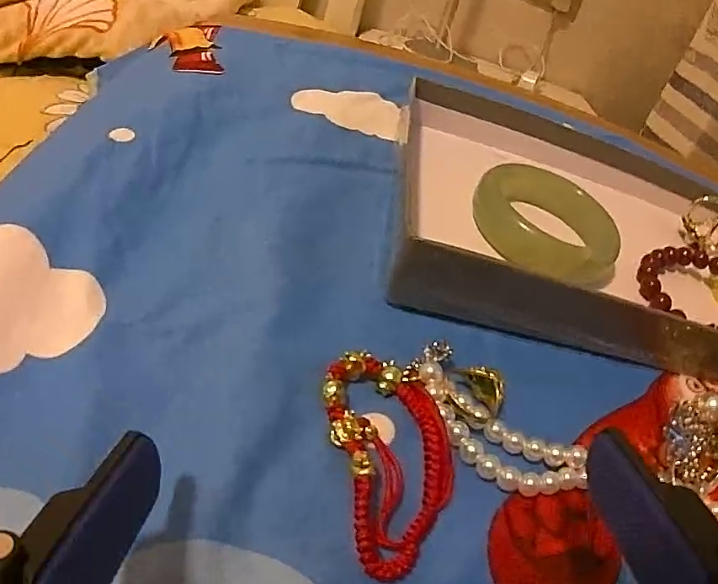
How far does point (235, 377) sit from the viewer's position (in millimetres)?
156

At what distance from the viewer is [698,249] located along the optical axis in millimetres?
294

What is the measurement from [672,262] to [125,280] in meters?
0.282

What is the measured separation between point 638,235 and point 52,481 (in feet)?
1.056

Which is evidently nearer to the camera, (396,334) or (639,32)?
(396,334)

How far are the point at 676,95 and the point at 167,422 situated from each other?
0.978m

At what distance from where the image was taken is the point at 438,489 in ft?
0.468

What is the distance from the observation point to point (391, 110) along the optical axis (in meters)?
0.321

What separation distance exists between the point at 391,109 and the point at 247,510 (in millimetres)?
268

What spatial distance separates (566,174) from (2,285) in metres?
0.325

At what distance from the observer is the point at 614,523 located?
0.301 feet

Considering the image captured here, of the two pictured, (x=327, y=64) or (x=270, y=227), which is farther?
(x=327, y=64)

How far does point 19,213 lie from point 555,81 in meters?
1.136

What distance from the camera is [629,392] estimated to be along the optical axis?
0.634 feet

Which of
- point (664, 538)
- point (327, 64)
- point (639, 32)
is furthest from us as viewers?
point (639, 32)

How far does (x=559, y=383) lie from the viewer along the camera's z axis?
0.616ft

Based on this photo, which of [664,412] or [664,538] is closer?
[664,538]

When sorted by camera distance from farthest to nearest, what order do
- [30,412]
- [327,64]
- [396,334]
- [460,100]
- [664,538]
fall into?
[327,64] > [460,100] > [396,334] > [30,412] > [664,538]

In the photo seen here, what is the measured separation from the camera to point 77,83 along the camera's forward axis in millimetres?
619

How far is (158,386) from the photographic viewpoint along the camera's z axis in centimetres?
14.6

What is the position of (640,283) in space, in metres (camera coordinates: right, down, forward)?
(0.150, -0.004, 0.250)

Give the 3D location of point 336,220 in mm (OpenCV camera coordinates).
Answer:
(-10, -31, 227)

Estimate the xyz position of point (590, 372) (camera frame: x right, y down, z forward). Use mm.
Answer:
(95, 33, 196)
